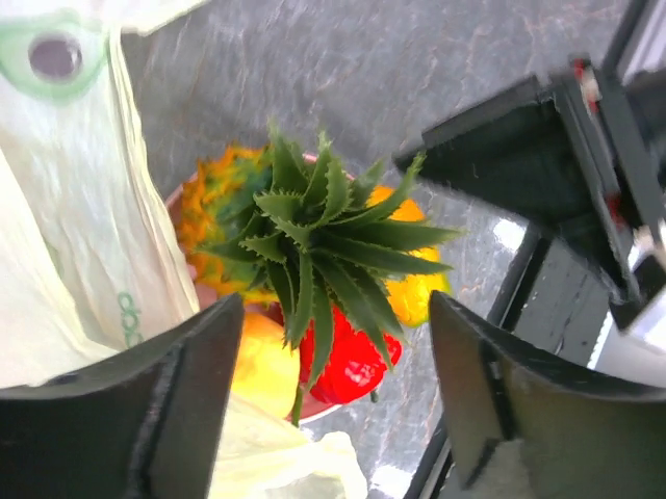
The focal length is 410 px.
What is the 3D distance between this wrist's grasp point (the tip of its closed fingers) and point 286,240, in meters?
0.038

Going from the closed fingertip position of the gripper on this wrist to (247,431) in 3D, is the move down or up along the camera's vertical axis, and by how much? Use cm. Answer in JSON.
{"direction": "down", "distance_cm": 6.1}

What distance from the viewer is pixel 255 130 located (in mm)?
317

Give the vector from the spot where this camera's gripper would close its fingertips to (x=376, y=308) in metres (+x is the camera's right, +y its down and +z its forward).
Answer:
(0.017, 0.005, 0.022)

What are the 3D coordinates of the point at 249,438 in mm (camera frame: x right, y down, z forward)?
(-39, 81, 176)

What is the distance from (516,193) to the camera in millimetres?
185

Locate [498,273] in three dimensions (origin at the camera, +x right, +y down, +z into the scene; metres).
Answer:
(0.161, 0.023, 0.409)

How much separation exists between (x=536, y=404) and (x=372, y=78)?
1.113 ft

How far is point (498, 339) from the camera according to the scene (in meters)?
0.097

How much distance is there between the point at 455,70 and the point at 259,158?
270mm

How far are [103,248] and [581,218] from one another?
22.6cm

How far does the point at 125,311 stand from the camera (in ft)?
0.688

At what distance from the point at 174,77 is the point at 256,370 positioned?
0.713 ft

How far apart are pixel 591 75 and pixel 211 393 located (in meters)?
0.192

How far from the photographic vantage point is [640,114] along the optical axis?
0.184 m

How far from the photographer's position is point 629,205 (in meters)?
0.182

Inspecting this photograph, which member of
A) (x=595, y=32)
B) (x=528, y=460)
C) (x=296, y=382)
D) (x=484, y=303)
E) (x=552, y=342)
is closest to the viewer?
(x=528, y=460)

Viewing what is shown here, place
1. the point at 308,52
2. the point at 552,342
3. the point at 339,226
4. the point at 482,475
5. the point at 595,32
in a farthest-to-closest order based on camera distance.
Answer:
the point at 595,32 > the point at 552,342 > the point at 308,52 > the point at 339,226 > the point at 482,475

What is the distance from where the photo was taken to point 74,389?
65 mm

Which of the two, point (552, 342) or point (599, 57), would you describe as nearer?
point (552, 342)

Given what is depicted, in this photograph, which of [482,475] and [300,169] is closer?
[482,475]

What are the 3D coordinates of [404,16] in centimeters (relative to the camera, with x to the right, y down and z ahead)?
(6.0, -21.7, 37.2)

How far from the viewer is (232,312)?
136mm

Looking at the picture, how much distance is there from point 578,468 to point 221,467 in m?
0.149

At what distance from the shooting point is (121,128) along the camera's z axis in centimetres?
19.8

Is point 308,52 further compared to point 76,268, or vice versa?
point 308,52

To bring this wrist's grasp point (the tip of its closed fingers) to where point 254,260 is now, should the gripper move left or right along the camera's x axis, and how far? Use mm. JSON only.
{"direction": "left", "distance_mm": 37}
